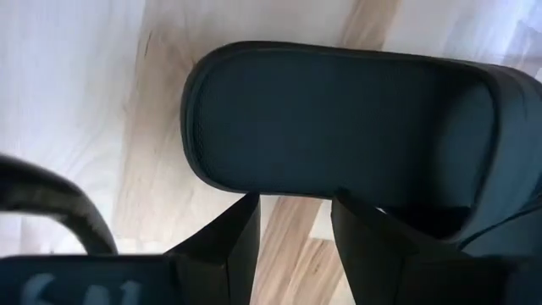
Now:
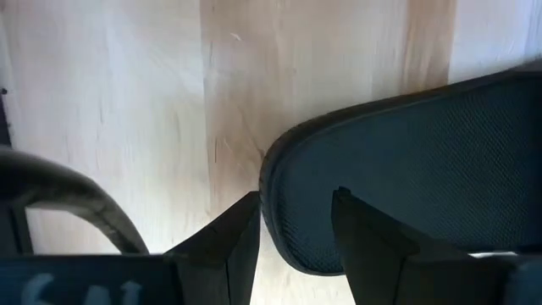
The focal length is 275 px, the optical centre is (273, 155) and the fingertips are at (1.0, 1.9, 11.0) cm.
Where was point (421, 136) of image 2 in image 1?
[341, 87]
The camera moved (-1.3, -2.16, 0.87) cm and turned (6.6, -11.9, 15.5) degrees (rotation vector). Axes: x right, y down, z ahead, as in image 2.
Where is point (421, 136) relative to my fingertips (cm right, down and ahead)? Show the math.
Match in image 1: (341, 87)
Lens distortion: small
Without the rotation = (341, 87) rotated by (-6.6, 11.9, -15.5) degrees = (384, 92)
Shift in y = 92 - 136 = -44 px
Pixels from centre = 92 - 155 = -63 px
Depth = (focal length × move down - pixels from centre × move ahead) / shift = (275 × (-2.16) - (-63) × 0.87) / (-44) = (-594 - (-54.81)) / (-44) = -539.19 / (-44) = 12.3 cm
Right of the camera = (x - centre x) × depth / focal length = (421 - 273) × 12.3 / 275 = 6.6 cm
Down from the camera = (y - centre y) × depth / focal length = (136 - 155) × 12.3 / 275 = -0.8 cm
From the fingertips = (right, down, depth) - fingertips = (6.6, -0.8, 12.3) - (1.0, 1.9, 11.0) = (5.6, -2.7, 1.3) cm
Between the fingers? no
